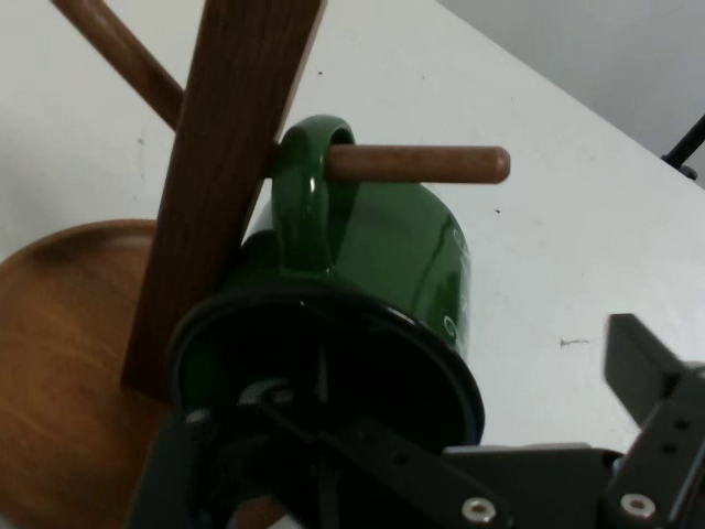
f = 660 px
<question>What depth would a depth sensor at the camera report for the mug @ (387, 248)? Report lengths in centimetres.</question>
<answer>18.2</answer>
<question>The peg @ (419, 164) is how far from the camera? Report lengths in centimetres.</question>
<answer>16.1</answer>
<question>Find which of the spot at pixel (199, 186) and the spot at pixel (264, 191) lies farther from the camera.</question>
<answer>spot at pixel (264, 191)</answer>
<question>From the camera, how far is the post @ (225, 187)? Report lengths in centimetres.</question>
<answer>17.0</answer>
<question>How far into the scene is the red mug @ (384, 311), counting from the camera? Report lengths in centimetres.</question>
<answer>Not visible.</answer>
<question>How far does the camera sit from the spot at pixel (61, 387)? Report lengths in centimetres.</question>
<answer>24.2</answer>
